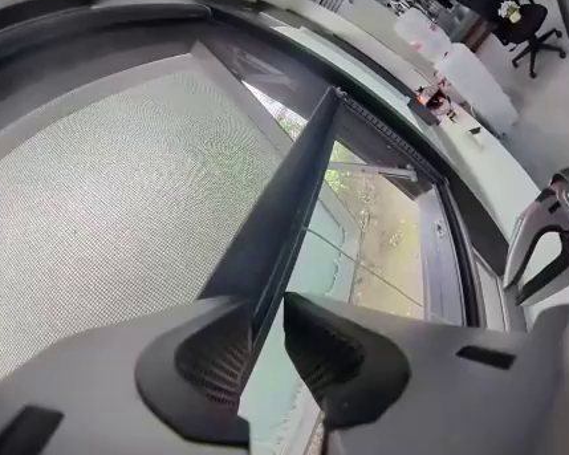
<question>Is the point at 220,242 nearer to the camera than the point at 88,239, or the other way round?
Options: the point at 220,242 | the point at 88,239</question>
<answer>the point at 88,239</answer>
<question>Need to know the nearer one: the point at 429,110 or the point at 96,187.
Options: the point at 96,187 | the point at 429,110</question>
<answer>the point at 96,187</answer>
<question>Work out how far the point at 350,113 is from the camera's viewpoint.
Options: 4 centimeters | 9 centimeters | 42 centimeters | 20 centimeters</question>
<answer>42 centimeters</answer>
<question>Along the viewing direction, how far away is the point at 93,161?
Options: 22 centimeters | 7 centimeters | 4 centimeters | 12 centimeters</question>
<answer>22 centimeters</answer>
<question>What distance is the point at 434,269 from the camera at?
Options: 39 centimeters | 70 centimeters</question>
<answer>39 centimeters</answer>
